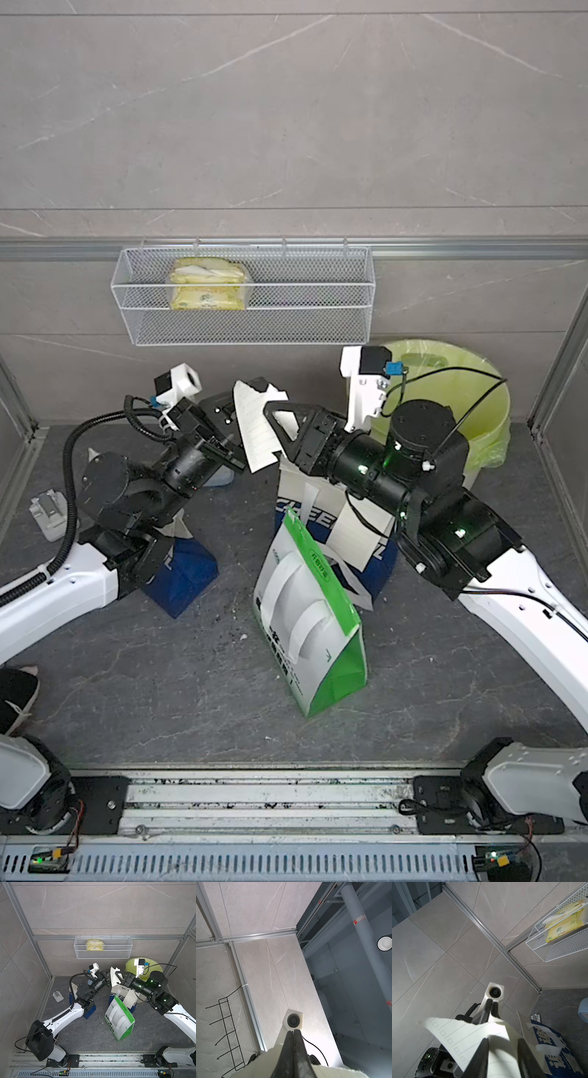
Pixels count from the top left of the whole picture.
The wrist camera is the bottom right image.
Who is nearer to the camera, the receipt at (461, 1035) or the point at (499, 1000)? the receipt at (461, 1035)
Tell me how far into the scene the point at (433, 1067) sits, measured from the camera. about 5.5 inches
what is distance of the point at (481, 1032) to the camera about 3.5 inches
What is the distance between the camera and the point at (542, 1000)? about 29.7 inches
